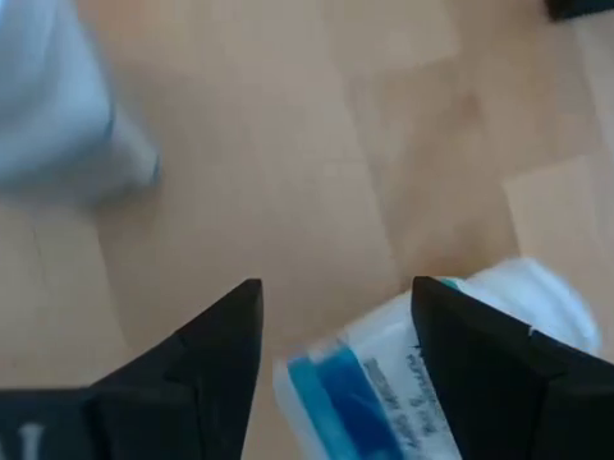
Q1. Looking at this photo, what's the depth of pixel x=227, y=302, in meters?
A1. 0.091 m.

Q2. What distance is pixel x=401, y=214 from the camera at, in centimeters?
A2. 14.6 cm.

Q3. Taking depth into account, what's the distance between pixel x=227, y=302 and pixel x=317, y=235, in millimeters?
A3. 57 mm.

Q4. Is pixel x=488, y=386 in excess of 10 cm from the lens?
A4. No.

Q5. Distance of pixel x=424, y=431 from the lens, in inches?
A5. 4.3 in.

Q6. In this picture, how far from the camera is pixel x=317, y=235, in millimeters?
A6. 142 mm.

